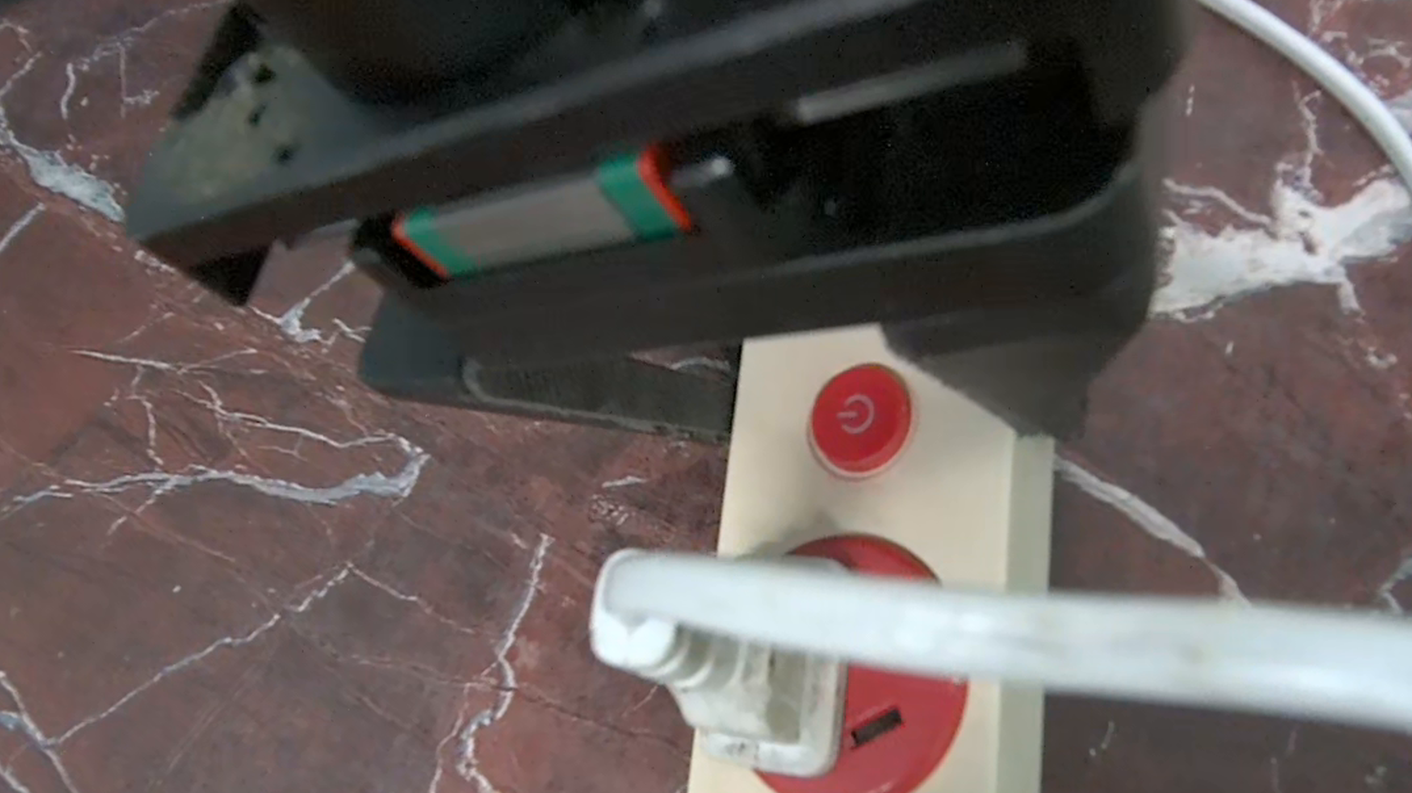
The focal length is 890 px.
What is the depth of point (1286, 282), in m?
0.17
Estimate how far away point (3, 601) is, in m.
0.18
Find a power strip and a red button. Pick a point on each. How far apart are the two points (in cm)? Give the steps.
Power strip: pixel (954, 492), depth ~ 12.7 cm
Red button: pixel (867, 406), depth ~ 13.4 cm
Offset in the image plane ~ 1.7 cm
Depth offset = 13.4 - 12.7 = 0.7 cm
Straight-line distance = sqrt(offset in the image plane**2 + depth offset**2) = sqrt(1.7**2 + 0.7**2) = 1.8 cm
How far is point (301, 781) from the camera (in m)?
0.17
